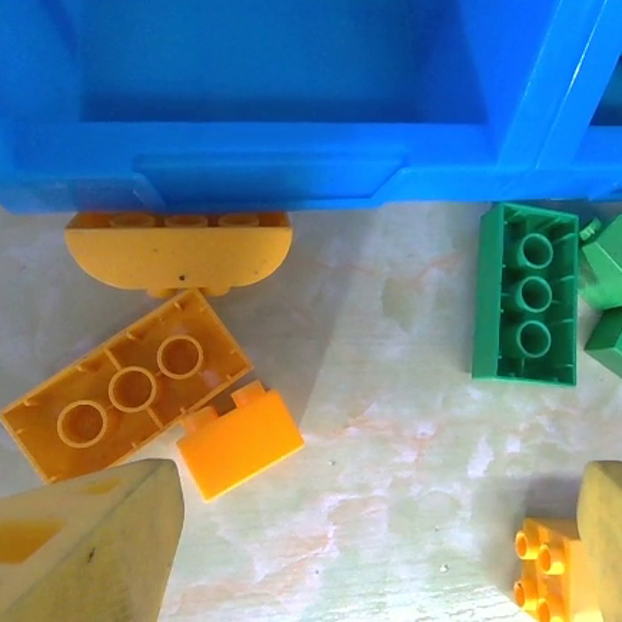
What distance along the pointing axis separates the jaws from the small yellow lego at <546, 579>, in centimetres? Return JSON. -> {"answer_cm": 4.5}
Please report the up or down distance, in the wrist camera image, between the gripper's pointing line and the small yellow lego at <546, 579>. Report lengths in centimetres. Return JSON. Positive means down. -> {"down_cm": 10.5}
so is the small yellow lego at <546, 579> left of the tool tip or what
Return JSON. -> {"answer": false}
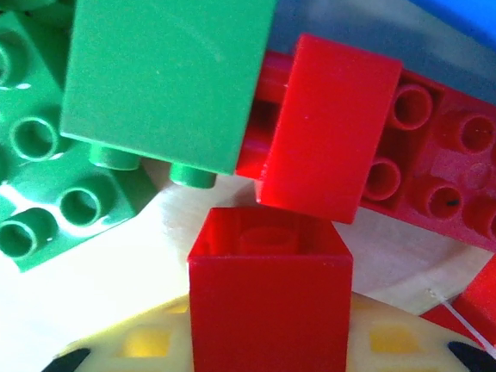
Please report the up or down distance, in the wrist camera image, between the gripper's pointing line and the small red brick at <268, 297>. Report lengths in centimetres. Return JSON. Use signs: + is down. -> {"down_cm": -2.6}
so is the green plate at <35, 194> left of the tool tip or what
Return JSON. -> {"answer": true}
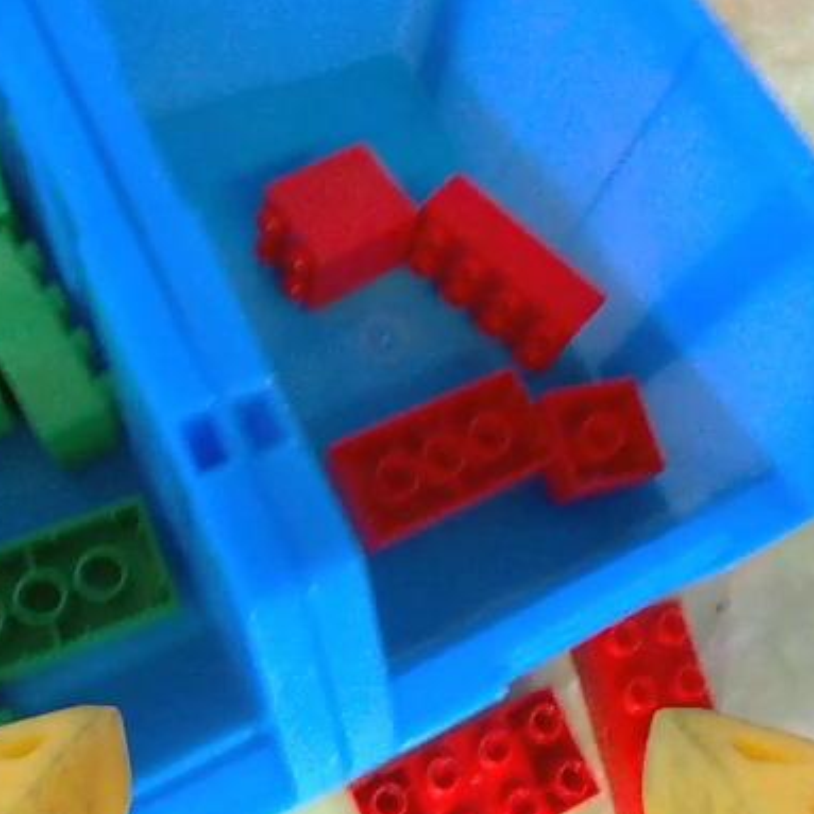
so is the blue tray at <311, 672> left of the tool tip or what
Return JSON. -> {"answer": true}
